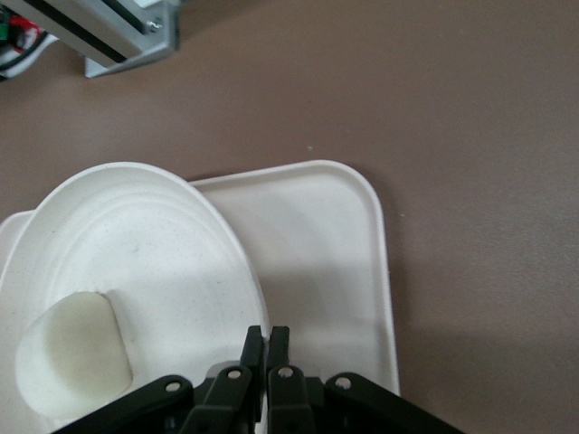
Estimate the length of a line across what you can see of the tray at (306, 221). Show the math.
Real size ≈ 13.5 cm
Opposite edges: (272, 168), (398, 392)
Size in pixels = √((398 - 272)² + (392 - 168)²) = 257 px
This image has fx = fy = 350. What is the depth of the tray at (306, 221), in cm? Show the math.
Distance = focal length × real size / size in pixels = 350 × 13.5 / 257 = 18.4 cm
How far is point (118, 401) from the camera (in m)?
0.10
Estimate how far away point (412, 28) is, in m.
0.20
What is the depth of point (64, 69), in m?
0.30
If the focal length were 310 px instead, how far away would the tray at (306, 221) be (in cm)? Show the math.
Distance = focal length × real size / size in pixels = 310 × 13.5 / 257 = 16.3 cm
